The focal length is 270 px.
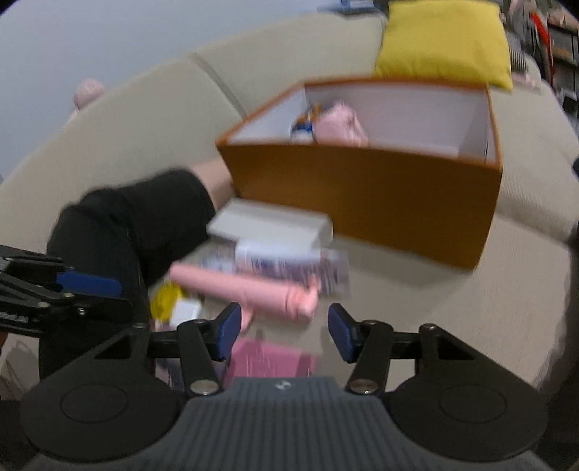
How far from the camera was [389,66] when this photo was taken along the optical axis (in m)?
0.609

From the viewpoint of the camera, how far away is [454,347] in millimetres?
69

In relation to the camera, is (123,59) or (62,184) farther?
(123,59)

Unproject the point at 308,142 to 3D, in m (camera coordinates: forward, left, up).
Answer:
(0.192, -0.014, 0.079)

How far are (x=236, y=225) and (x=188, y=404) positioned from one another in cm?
25.3

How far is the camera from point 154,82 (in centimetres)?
35.8

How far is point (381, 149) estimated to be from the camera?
0.519 feet

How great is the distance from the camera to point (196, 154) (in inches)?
15.90

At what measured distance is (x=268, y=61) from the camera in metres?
0.455

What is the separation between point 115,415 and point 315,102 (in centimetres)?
42.7

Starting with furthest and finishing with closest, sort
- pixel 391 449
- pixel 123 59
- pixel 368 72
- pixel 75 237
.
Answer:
pixel 368 72
pixel 123 59
pixel 75 237
pixel 391 449

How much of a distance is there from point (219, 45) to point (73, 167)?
1.141 ft

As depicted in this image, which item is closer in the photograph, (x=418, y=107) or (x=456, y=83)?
(x=456, y=83)

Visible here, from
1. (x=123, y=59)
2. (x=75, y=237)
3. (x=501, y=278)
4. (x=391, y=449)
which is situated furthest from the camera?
(x=123, y=59)

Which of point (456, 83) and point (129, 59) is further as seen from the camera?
point (129, 59)

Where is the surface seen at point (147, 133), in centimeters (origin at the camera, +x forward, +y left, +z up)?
(36.1, 22.8, 18.3)

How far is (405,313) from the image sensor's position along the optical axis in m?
0.190

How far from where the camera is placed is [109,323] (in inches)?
7.93

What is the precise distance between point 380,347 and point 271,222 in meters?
0.211

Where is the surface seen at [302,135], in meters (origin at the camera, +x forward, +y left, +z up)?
(0.315, -0.016, 0.139)

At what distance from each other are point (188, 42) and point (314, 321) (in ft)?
2.279

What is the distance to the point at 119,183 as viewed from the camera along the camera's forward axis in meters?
0.345

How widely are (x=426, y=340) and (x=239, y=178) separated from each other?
0.850 ft
